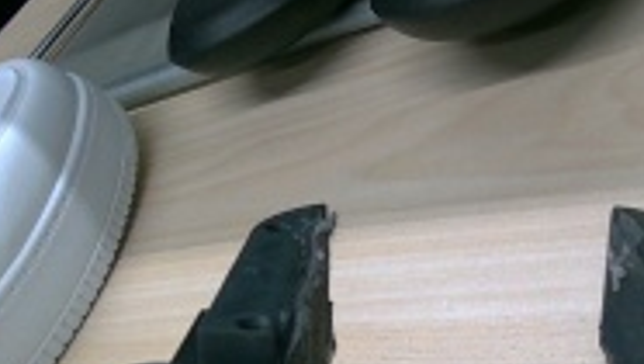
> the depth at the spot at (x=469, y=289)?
16.9 cm
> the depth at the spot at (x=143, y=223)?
28.6 cm
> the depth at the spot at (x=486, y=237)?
17.6 cm
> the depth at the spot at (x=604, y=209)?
16.0 cm
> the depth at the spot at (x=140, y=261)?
26.9 cm
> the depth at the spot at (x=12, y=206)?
26.0 cm
